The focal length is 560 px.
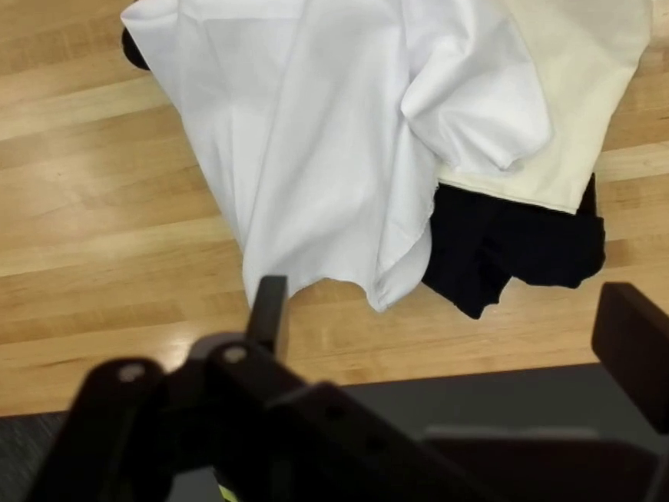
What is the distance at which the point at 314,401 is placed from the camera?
0.092m

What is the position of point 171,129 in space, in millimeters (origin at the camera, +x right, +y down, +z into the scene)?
(-138, -103, 480)

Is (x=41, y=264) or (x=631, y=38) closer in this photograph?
(x=631, y=38)

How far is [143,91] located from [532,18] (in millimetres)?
308

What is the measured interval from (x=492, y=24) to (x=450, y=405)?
37.3 cm

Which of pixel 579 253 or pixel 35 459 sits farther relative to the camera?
pixel 35 459

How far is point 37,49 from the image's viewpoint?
0.466m

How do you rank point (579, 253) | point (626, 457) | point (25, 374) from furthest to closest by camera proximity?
point (25, 374) → point (579, 253) → point (626, 457)

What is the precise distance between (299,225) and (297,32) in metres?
0.147

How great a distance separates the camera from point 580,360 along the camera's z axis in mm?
518

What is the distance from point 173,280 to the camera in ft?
1.785

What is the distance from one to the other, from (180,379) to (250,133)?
320mm

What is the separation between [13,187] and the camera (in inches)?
20.63

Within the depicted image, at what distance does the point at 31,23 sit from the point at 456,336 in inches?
17.77

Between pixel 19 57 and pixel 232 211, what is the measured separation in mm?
223

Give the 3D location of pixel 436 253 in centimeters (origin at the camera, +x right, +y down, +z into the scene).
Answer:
(7.9, 0.2, 43.1)

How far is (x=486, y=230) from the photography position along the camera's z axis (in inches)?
16.80

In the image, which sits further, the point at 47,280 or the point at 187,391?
the point at 47,280

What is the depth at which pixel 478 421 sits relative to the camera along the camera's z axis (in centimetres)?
57.2

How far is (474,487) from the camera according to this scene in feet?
0.242

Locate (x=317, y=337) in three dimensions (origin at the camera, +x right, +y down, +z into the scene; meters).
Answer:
(-0.016, 0.083, 0.548)

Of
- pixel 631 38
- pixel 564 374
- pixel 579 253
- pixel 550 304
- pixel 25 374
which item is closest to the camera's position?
pixel 631 38

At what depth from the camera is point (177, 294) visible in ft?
1.803
